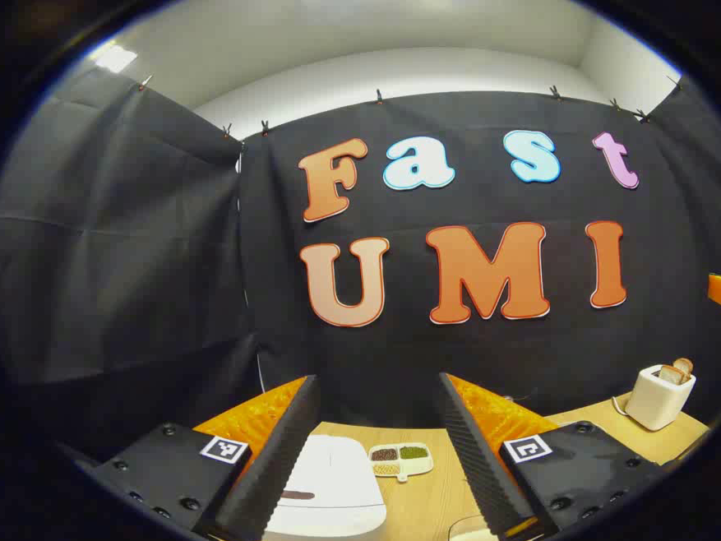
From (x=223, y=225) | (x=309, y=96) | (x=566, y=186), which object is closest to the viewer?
(x=566, y=186)

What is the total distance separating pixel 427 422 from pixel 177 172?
1.316 m

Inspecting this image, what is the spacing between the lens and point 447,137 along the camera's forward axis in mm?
741

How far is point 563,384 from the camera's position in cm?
55.3

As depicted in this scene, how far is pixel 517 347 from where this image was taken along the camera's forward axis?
629 mm

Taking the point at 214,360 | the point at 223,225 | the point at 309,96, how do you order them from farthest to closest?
the point at 309,96, the point at 223,225, the point at 214,360

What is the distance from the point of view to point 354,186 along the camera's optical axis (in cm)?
86.5

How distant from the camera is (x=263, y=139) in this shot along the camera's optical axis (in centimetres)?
107.5

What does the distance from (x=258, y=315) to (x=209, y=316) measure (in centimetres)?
24.7

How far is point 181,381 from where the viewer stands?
0.606 meters

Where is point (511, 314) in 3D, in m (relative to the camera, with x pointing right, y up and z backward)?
(0.423, -0.141, -0.641)

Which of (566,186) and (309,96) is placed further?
(309,96)

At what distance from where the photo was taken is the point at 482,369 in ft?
2.180

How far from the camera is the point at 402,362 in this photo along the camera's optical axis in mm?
767

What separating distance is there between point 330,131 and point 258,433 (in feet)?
3.668

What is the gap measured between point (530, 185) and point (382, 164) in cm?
49.2

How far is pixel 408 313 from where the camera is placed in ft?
2.512

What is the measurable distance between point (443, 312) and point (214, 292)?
77.9 cm

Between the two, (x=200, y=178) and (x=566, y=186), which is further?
(x=200, y=178)

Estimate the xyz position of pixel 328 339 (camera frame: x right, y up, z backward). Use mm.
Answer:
(-114, -274, -881)

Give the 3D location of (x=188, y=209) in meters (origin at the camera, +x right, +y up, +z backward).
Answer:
(-0.613, 0.246, -0.768)

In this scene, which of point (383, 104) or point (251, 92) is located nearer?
point (383, 104)

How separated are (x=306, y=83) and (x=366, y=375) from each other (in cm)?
166.3
